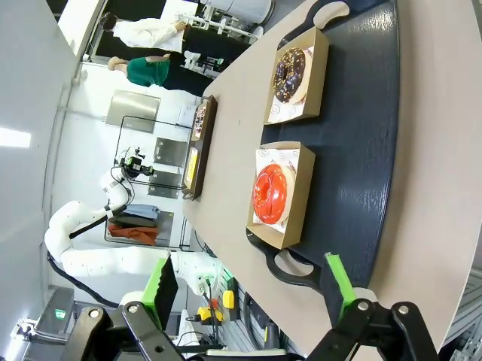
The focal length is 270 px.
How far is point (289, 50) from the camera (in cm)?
40.5
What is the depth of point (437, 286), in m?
0.179
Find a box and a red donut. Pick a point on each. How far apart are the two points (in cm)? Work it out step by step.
Box: at (303, 43), depth ~ 37.7 cm
Red donut: at (269, 191), depth ~ 39.4 cm
Offset in the image plane ~ 23.6 cm
Depth offset = 39.4 - 37.7 = 1.7 cm
Total distance = sqrt(offset in the image plane**2 + depth offset**2) = sqrt(23.6**2 + 1.7**2) = 23.7 cm
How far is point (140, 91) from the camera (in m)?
4.075
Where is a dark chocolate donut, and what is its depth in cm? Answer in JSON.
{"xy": [290, 68], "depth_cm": 39.2}
